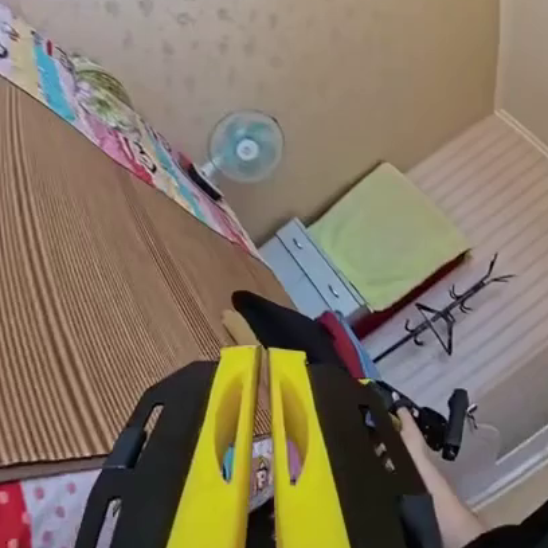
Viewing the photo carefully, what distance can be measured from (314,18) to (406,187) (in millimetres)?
1548

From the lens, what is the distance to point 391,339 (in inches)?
118.85

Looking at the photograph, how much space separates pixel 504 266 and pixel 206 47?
2.63 metres

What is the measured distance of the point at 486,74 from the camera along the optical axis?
2.80 meters

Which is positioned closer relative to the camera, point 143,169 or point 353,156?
point 143,169

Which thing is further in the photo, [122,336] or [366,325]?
[366,325]

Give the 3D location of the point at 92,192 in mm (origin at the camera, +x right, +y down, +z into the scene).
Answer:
(-419, -204, 834)

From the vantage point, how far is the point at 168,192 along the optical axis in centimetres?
142.6

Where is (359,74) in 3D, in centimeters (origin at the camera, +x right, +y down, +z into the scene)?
(54.6, -132.3, 233.5)

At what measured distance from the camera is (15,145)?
2.161 ft

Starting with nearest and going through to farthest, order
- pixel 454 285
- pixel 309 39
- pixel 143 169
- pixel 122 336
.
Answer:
pixel 122 336, pixel 143 169, pixel 309 39, pixel 454 285

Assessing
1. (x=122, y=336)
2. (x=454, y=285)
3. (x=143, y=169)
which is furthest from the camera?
(x=454, y=285)

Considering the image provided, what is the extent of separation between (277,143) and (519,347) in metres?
2.31

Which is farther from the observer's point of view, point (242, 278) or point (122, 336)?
point (242, 278)

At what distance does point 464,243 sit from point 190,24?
7.669ft

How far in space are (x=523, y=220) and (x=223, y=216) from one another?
2508mm

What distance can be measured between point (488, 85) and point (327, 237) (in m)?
2.04

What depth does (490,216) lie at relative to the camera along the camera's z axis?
2968mm

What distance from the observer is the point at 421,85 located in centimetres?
262.7

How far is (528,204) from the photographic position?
9.383ft

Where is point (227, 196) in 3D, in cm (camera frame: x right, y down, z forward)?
(-31.5, -53.8, 261.8)

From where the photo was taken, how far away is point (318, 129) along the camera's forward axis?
2.57 metres

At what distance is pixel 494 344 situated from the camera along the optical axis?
8.771ft
